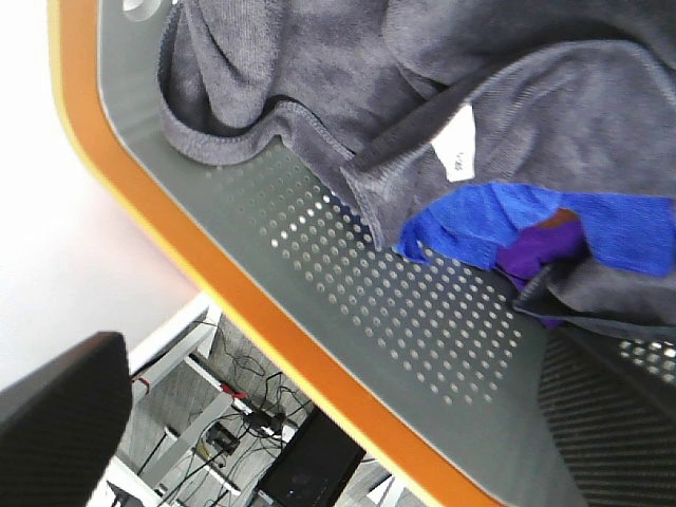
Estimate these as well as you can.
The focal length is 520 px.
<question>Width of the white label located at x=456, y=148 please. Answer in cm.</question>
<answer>2.1 centimeters</answer>
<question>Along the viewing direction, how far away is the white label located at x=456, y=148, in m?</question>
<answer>0.255 meters</answer>
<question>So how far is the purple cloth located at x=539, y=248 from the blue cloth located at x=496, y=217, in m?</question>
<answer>0.055 meters</answer>
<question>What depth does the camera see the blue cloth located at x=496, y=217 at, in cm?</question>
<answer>32.9 centimeters</answer>
